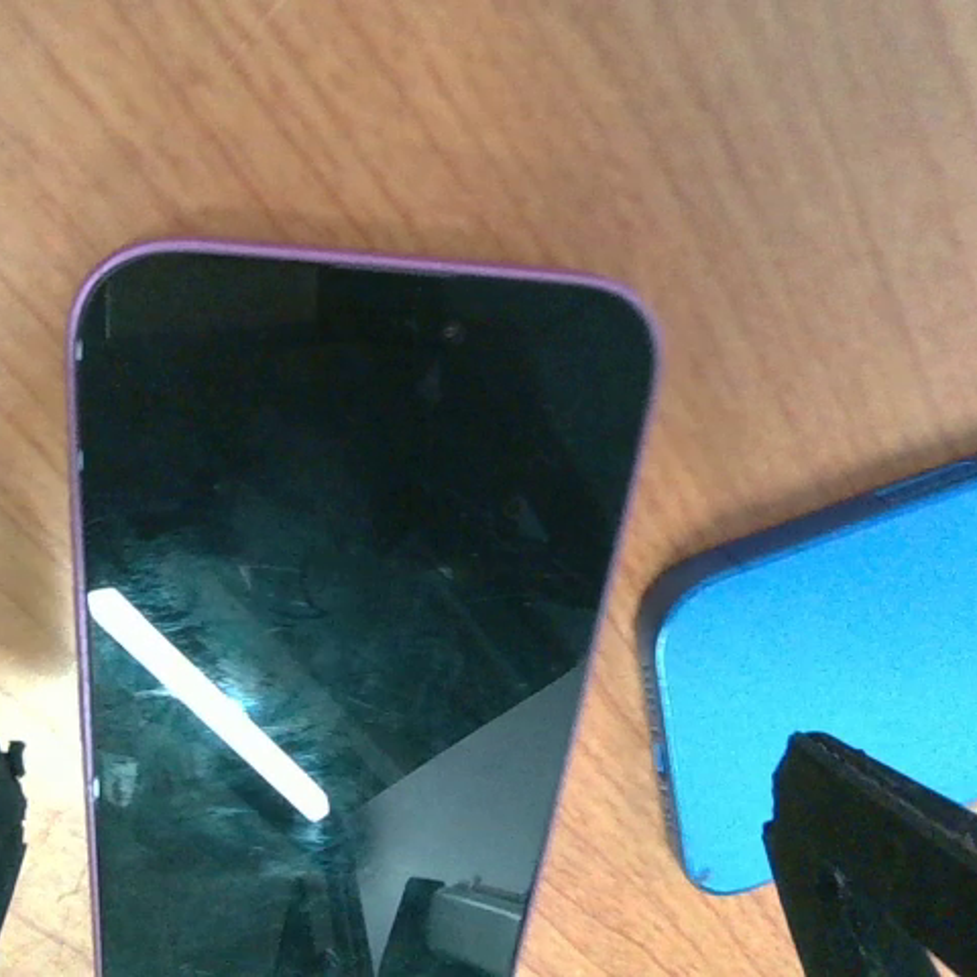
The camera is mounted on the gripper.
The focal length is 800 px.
Is a small rightward camera yaw a good way to centre the blue case at pixel (874, 621)?
Yes
To grab the blue case at pixel (874, 621), should the gripper move toward the right or left side of the image?
Right
